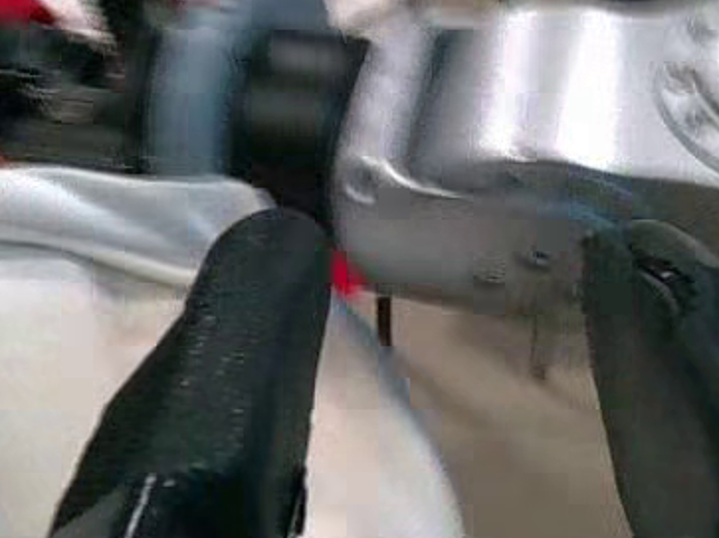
<question>Report the point-to-point distance between the spot at x=698, y=362 and the spot at x=248, y=84. In cm, please.</question>
<answer>Looks like 11.7 centimetres.</answer>
<question>Report the point-to-point distance between the spot at x=155, y=66 and the spot at x=545, y=198. In cm, please.</question>
<answer>Looks like 8.3 centimetres.</answer>
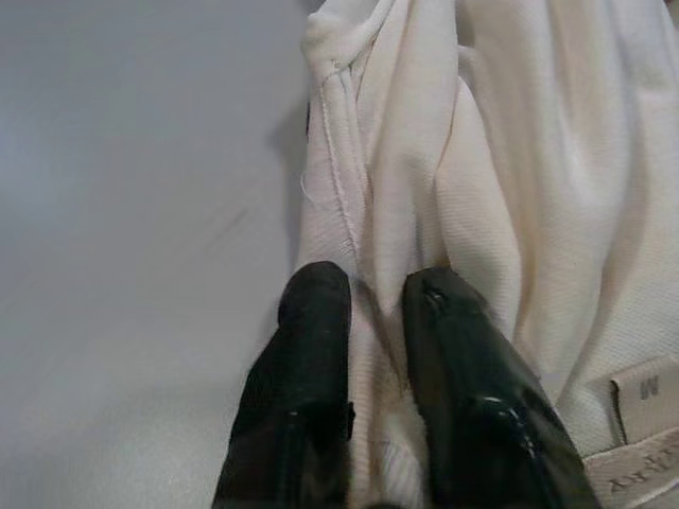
<question>Report the point-to-point distance between the spot at x=194, y=285 and the spot at x=328, y=284. In cm, please.</question>
<answer>Looks like 6.0 centimetres.</answer>
<question>Report the point-to-point distance between the spot at x=129, y=326 and the spot at x=384, y=437. In cm, please.</question>
<answer>Looks like 8.4 centimetres.</answer>
